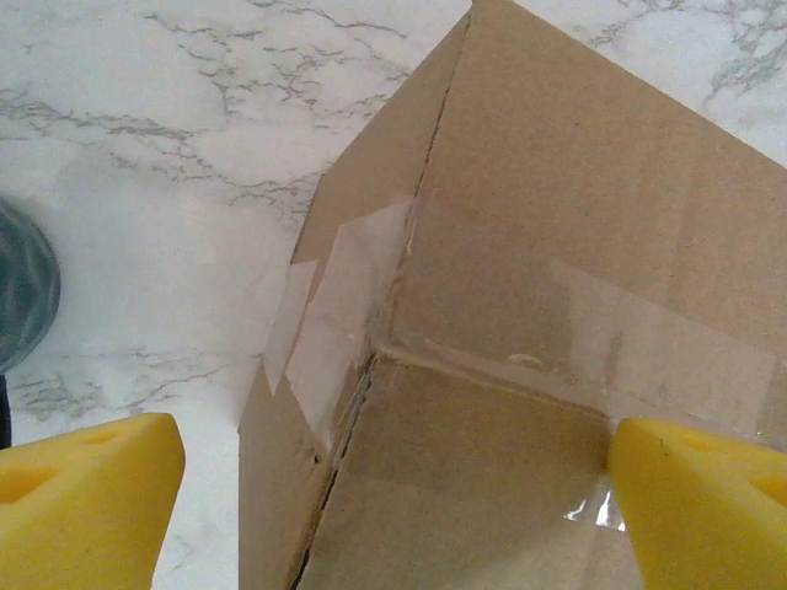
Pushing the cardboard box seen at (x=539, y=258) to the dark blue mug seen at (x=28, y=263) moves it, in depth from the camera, farther
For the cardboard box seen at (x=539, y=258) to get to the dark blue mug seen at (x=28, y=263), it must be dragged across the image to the left.
